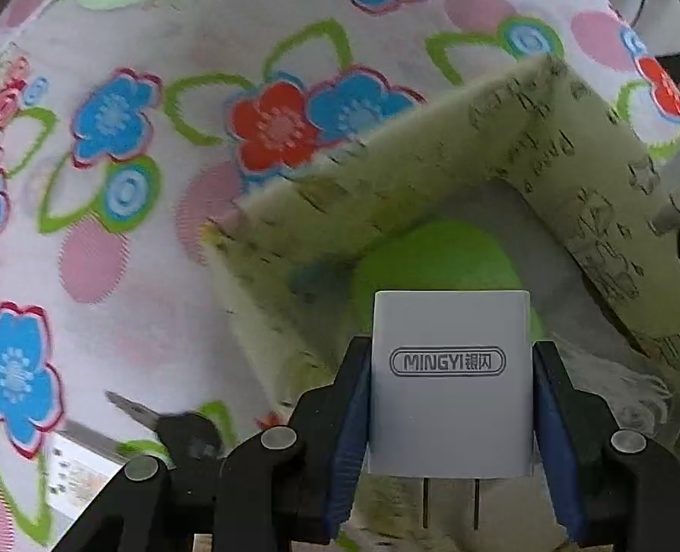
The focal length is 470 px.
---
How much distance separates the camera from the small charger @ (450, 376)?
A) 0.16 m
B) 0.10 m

B

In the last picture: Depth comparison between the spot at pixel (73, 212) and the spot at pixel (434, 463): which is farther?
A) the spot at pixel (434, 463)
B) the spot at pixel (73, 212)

B

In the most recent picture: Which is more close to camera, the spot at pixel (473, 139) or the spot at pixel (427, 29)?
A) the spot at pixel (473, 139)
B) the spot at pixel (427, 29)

A

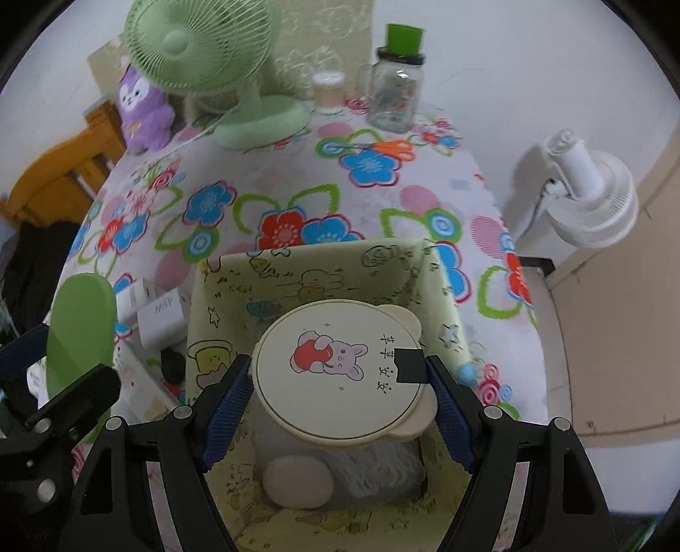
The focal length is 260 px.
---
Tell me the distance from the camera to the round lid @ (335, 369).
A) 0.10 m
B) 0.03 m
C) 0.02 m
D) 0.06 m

A

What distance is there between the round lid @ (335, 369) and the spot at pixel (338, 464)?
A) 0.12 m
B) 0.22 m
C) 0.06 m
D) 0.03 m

A

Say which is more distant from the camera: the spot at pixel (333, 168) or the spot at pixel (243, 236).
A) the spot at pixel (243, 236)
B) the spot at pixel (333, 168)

B

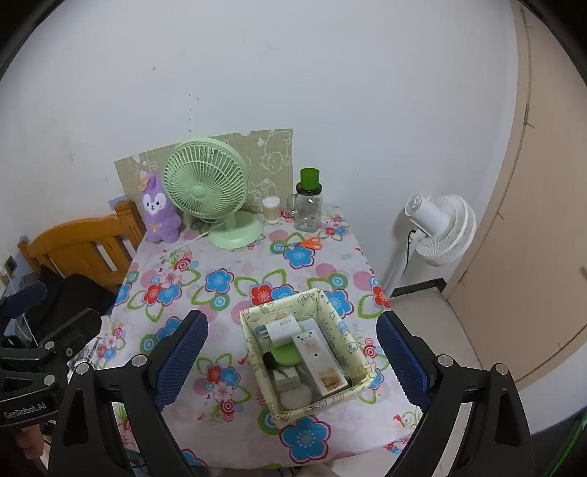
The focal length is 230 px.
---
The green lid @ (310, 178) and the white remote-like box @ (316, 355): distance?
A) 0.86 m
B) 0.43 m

B

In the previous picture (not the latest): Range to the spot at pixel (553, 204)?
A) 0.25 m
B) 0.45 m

B

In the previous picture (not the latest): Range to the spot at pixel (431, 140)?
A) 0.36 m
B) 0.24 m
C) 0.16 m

A

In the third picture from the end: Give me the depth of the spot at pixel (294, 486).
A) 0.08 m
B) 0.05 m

A

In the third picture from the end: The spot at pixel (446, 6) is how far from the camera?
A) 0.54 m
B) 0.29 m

B

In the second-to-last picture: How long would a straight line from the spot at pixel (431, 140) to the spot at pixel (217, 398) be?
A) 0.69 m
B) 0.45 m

B

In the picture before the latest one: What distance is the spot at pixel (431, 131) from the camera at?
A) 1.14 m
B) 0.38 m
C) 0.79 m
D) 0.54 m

B

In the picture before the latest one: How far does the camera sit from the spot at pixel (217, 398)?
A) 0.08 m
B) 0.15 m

A

